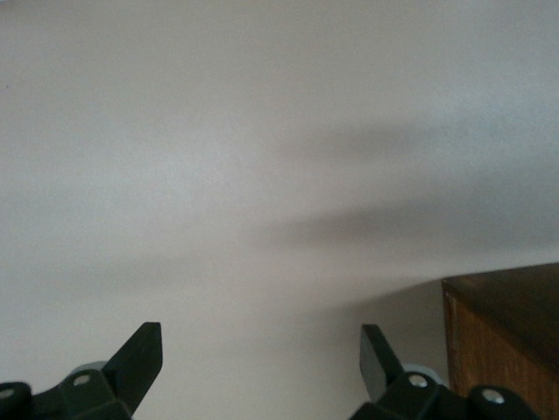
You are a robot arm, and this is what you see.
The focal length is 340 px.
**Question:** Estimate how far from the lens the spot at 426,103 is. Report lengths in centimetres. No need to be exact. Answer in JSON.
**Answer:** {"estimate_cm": 35}

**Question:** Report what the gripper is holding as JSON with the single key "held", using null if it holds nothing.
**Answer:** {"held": null}

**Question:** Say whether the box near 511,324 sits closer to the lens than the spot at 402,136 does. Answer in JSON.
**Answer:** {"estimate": true}

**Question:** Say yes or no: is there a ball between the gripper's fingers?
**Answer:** No

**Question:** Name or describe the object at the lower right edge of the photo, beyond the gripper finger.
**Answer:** a brown wooden box or block

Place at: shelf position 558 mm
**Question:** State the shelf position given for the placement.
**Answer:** 558 mm

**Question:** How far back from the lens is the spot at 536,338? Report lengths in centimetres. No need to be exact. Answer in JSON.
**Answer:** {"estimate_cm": 25}

